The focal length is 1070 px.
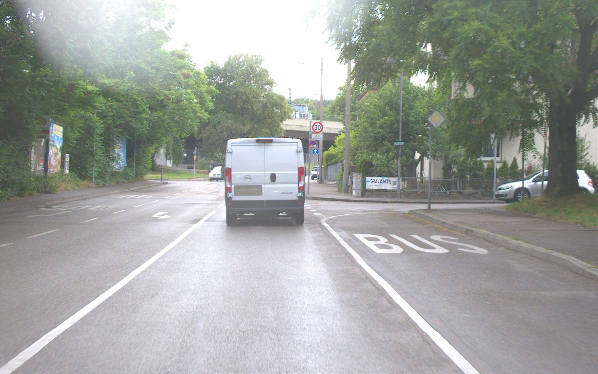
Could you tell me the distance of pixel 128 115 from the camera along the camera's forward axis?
6661cm

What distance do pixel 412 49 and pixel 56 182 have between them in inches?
827

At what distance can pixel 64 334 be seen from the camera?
9.60m

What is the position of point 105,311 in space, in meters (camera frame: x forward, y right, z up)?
(11.20, -2.01, -1.34)

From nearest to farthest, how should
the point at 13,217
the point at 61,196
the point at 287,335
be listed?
the point at 287,335, the point at 13,217, the point at 61,196

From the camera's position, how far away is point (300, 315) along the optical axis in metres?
11.0

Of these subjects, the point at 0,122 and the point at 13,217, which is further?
the point at 0,122

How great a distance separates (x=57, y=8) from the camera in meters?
31.6

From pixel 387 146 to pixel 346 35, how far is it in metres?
16.8

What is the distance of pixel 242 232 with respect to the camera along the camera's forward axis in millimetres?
24247

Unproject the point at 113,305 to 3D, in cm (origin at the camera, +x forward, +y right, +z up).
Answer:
(1172, -202, -133)

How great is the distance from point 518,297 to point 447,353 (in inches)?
158

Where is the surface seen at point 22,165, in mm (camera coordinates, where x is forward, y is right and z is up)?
(40695, -10458, 687)

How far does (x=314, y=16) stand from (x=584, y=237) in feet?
56.6

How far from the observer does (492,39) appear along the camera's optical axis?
27.7 m

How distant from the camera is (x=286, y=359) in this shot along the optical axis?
854 cm

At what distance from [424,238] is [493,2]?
35.5 feet

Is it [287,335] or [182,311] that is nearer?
[287,335]

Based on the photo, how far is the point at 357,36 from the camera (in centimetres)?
3351

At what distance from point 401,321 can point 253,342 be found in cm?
197

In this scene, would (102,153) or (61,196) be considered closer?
(61,196)

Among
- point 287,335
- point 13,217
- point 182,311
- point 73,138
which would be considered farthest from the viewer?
point 73,138

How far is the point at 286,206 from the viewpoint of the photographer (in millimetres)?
26222
